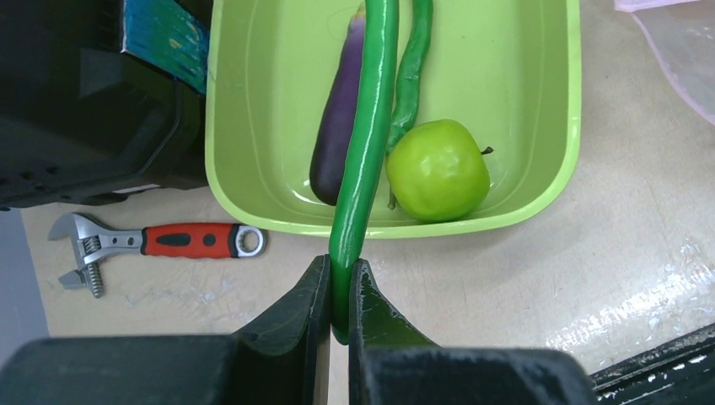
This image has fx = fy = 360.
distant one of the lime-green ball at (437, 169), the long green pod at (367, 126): lime-green ball
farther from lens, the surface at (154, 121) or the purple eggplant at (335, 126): purple eggplant at (335, 126)
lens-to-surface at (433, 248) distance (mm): 322
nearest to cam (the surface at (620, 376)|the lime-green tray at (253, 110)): surface at (620, 376)
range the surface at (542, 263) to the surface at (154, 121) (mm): 319
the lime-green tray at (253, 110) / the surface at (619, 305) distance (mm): 356
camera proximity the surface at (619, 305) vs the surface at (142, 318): surface at (619, 305)
